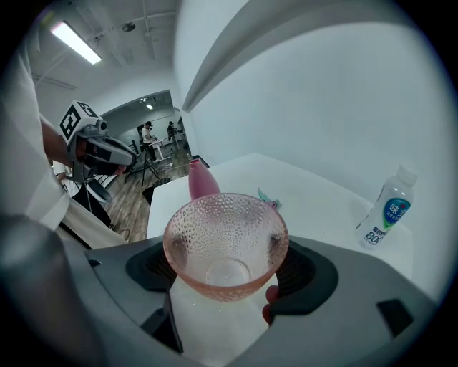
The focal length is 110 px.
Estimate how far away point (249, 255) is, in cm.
8.8
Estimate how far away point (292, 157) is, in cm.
48.4
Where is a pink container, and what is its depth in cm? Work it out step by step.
Position in the image: (202, 183)
Edge pixels: (188, 180), (212, 175)
Apparent size = √((212 − 188)² + (180 − 175)²) = 25 px
True size ≈ 5.7 cm
Depth = focal length × true size ÷ apparent size = 110 × 5.7 ÷ 25 = 25.1 cm
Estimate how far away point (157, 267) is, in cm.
4.9
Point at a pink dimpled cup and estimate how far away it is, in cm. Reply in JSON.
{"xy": [226, 242], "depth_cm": 9.5}
